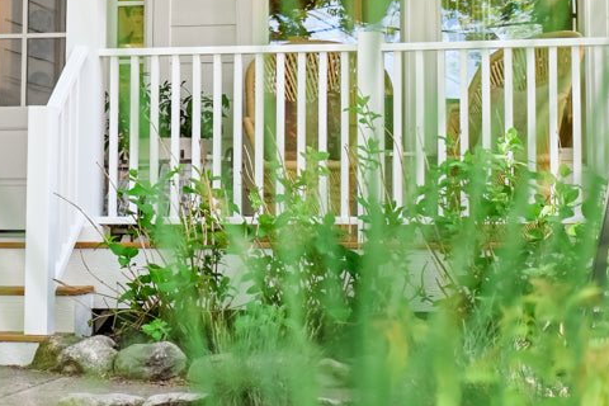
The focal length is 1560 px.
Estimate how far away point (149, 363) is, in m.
5.277
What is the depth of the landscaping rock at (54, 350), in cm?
570.7
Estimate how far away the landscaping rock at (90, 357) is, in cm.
546.5
